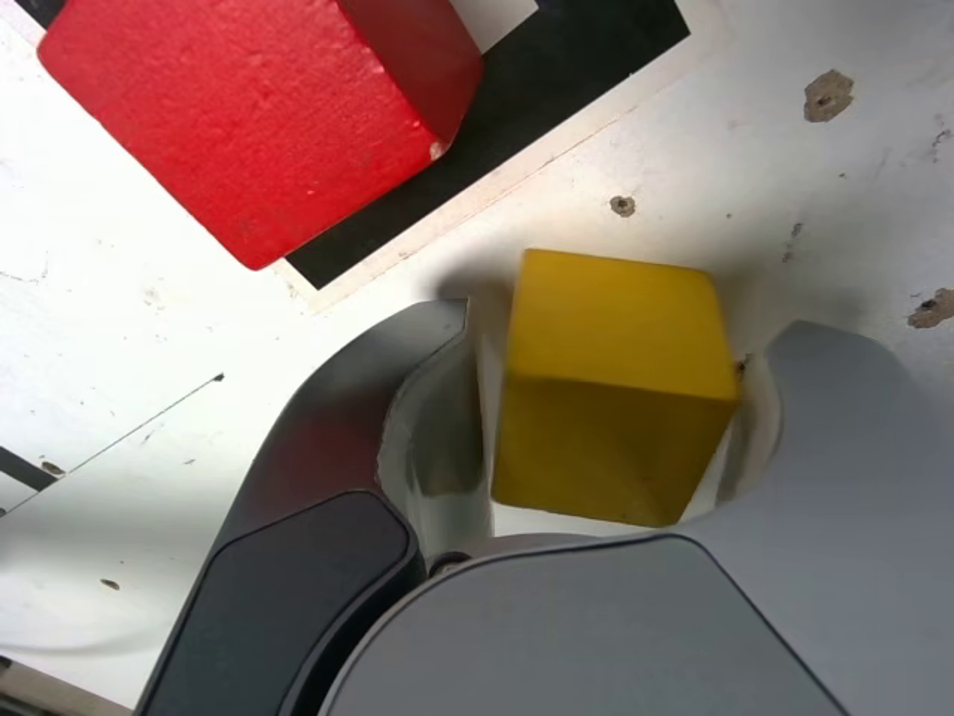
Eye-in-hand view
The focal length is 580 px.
physical length of the yellow cube near x=620, y=387: 5 centimeters
the yellow cube near x=620, y=387 distance from lens: 10 centimeters
the yellow cube near x=620, y=387 width, estimated: 4 centimeters
